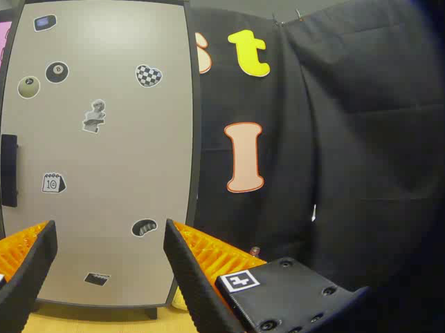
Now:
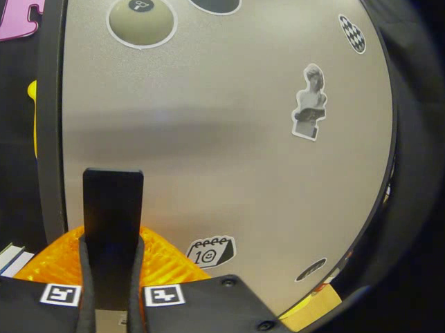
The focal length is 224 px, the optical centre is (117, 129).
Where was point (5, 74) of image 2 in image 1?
out of view
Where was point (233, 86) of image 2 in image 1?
[54, 117]
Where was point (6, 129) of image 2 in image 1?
out of view
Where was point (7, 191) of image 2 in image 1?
out of view
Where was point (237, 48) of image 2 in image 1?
[59, 103]
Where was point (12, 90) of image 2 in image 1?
out of view
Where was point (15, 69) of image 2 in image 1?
out of view
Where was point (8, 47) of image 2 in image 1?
out of view
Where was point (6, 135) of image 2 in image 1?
out of view
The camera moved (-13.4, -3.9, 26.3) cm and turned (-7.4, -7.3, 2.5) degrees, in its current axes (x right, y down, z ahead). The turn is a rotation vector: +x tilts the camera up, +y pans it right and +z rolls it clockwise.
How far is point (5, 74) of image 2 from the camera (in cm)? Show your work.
In image 1: out of view, so can't triangulate
Estimated depth: about 62.9 cm
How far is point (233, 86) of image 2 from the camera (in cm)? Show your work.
In image 1: (54, 117)
Lens distortion: too large to triangulate
Estimated depth: about 12.1 cm
